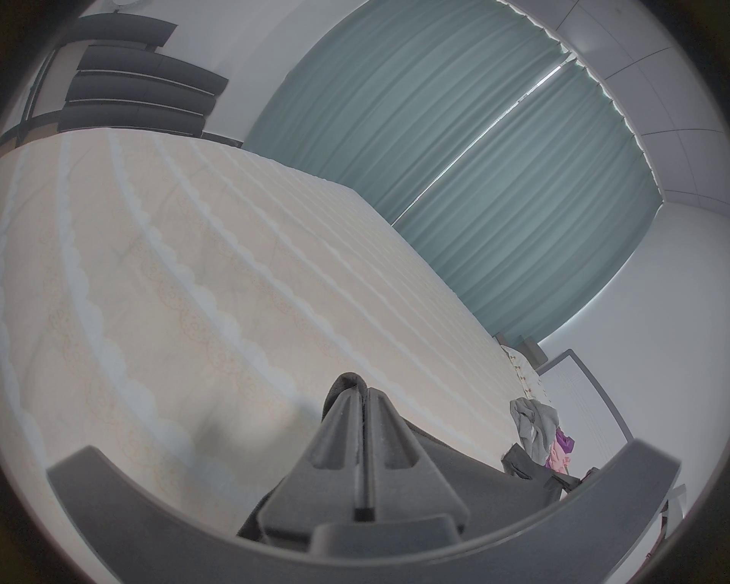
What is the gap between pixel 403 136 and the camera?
1.229m

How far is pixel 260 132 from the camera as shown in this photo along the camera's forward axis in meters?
1.475

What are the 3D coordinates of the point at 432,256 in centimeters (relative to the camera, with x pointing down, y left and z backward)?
(-27.7, -51.9, -145.5)

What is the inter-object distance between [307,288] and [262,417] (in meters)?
0.150

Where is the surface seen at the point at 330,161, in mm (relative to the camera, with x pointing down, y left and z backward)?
(-1078, 280, -1429)

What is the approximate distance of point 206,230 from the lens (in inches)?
6.67

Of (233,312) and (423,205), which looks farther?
(423,205)

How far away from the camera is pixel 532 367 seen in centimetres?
128.9

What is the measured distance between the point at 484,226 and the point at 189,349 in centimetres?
164.3

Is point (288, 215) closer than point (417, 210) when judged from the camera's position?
Yes

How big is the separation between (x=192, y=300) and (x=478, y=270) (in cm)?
165.2

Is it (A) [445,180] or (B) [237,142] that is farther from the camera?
(B) [237,142]

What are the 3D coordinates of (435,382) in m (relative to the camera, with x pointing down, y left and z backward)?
(0.144, -0.113, -0.289)

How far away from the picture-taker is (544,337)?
1.481 metres

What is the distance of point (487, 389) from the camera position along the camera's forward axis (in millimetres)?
445

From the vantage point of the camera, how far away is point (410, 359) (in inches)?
11.29

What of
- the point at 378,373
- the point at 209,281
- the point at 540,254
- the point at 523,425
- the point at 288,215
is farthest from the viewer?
the point at 540,254

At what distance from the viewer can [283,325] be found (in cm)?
17.3

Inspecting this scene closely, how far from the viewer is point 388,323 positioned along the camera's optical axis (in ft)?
1.039

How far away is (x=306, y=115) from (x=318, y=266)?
188.6 cm

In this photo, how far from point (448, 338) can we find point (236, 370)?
478mm

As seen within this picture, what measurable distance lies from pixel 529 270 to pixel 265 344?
183.9 centimetres

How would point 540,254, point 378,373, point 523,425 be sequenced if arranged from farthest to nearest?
point 540,254
point 523,425
point 378,373
